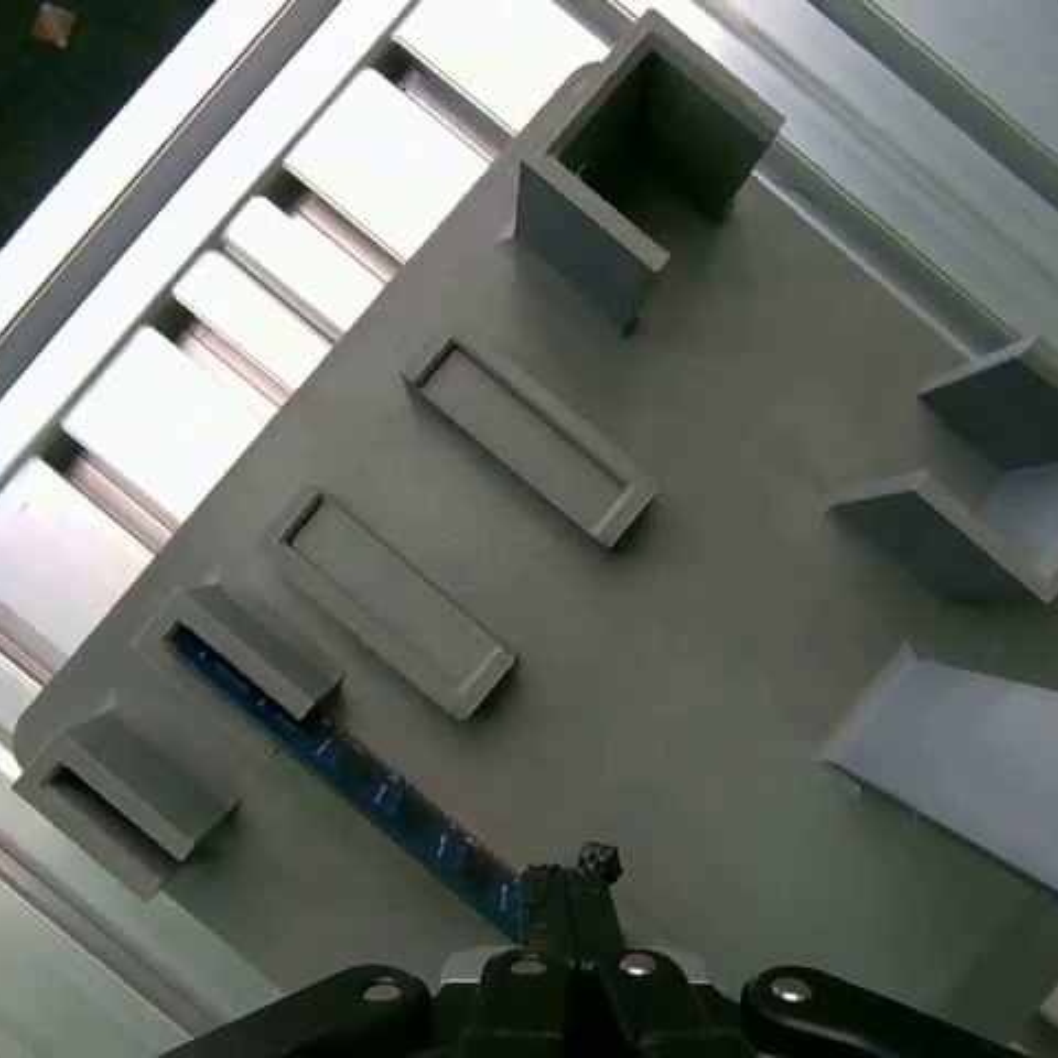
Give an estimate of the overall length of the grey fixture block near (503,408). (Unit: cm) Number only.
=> 5.6
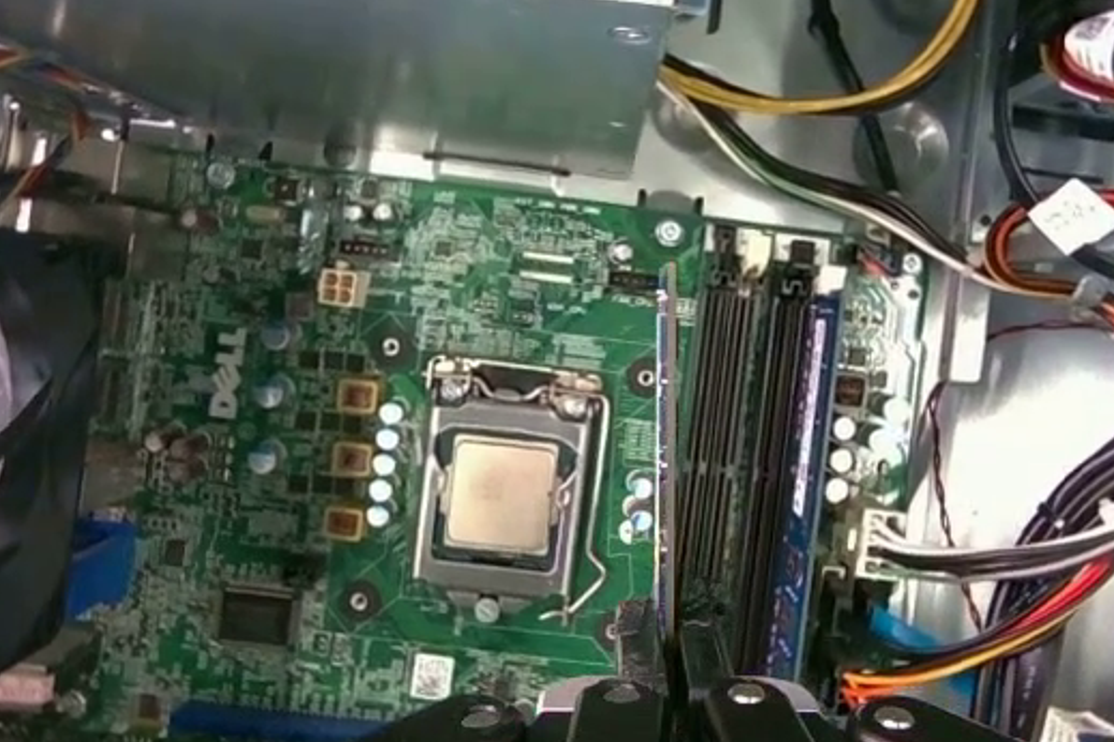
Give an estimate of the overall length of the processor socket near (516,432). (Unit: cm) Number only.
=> 7.0
